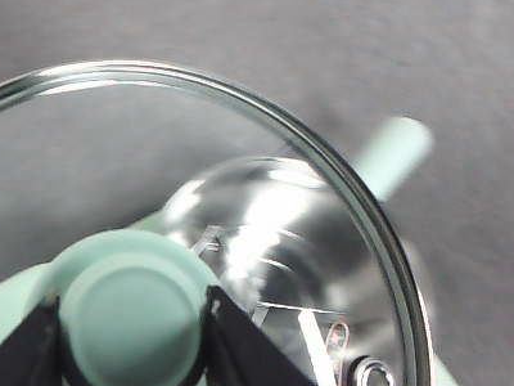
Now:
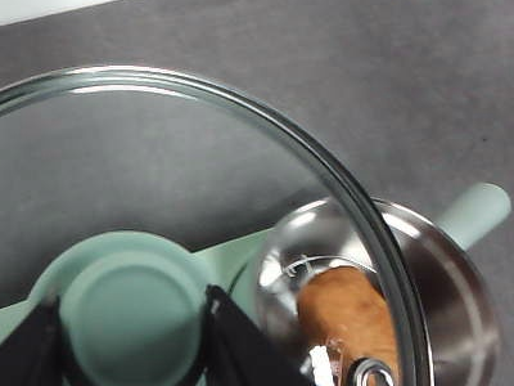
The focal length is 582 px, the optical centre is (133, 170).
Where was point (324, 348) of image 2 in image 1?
hidden
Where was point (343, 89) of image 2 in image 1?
[248, 33]
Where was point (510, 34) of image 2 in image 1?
out of view
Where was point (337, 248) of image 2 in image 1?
[245, 222]
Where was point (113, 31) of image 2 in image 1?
out of view
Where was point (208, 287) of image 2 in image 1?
on the gripper
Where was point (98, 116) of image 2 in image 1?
out of view
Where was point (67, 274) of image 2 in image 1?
moved
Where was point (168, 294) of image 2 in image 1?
moved
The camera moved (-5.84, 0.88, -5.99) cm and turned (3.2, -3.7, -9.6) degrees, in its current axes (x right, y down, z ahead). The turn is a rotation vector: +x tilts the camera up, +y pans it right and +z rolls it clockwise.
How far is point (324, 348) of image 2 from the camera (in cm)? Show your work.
In image 1: hidden, so can't triangulate
Estimated depth ~ 37.7 cm
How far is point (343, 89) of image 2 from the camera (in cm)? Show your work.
In image 1: (248, 33)
Lens distortion: small
Without the rotation = (248, 33) rotated by (-3.2, 3.7, 9.6) degrees = (305, 89)
Parallax in x = 305 - 343 = -38 px
Pixels from centre = 305 - 133 = 172 px
Depth = (focal length * move right - pixels from centre * move ahead) / parallax = (582 * (-5.84) - 172 * (-5.99)) / (-38) = (-3398.88 - (-1030.28)) / (-38) = -2368.6 / (-38) = 62.3 cm
